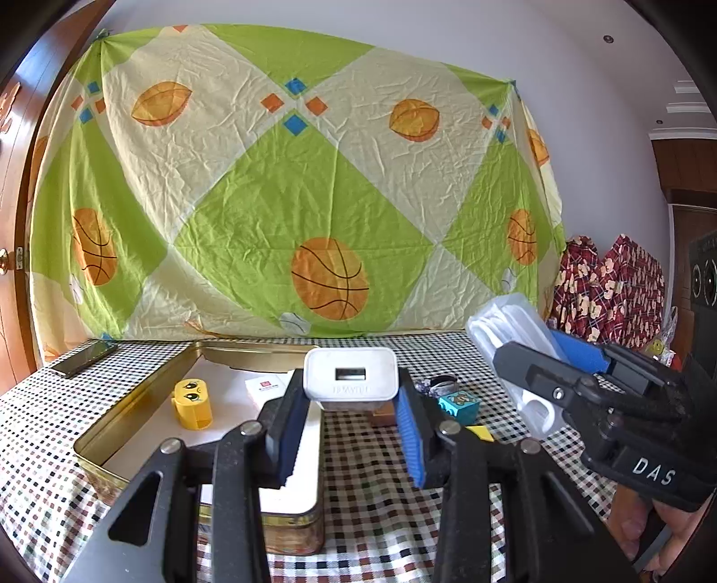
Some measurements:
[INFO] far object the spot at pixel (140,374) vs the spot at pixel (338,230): the spot at pixel (338,230)
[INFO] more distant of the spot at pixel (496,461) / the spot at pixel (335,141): the spot at pixel (335,141)
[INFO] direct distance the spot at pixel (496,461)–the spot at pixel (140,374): 18 in
